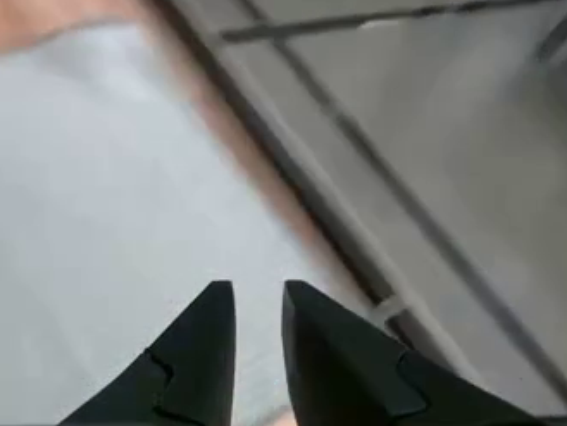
How far would I have to move to get from the spot at <283, 43> to the spot at <219, 162> in a straight line (metres)? Format: JSON
=> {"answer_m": 1.78}
Guess how far the spot at <219, 162> is from the lens. [metres] Format: JSON
=> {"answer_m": 0.46}
From where the camera stands, is the spot at <266, 118> or the spot at <371, 137> closer? Format: JSON
=> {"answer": "spot at <266, 118>"}
Determine whether the spot at <495, 144> is positioned farther from the camera than the spot at <42, 411>. Format: JSON
=> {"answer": true}
i need the depth for the spot at <283, 43>
[metres] Format: JSON
=> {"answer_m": 2.13}
What's the as-the-crow-flies distance from the spot at <42, 411> to the spot at <266, 118> (metres)? Format: JSON
=> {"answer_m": 0.30}
Tell me the distance between the camera and the spot at <538, 156>. [metres] Format: JSON
=> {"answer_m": 2.31}
